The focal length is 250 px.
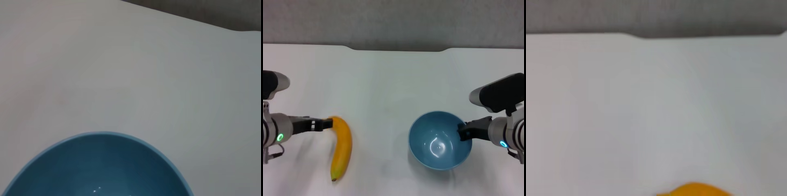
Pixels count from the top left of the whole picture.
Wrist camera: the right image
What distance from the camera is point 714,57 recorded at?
484 mm

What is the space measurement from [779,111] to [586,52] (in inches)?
13.60

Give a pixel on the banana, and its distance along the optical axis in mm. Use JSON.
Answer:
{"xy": [693, 189], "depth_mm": 260}

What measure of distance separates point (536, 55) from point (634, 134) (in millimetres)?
248

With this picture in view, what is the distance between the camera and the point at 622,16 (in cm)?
50.3

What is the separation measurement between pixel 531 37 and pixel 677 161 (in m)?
0.372

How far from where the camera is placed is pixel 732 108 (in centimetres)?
38.4

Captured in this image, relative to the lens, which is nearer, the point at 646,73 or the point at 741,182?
the point at 741,182

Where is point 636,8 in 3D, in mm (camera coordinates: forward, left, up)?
(496, 35, 180)

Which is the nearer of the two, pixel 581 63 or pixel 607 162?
pixel 607 162

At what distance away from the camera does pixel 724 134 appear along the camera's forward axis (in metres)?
0.344

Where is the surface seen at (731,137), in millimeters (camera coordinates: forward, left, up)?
(342, -107, -53)

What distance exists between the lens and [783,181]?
0.987ft

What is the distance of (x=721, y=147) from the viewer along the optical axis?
0.330 meters

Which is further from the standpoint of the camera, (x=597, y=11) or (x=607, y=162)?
(x=597, y=11)

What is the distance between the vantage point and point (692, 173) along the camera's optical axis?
0.299 metres

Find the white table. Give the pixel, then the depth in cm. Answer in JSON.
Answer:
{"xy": [647, 114], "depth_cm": 36.1}

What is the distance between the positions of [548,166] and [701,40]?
38.9cm

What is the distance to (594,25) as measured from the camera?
0.506m
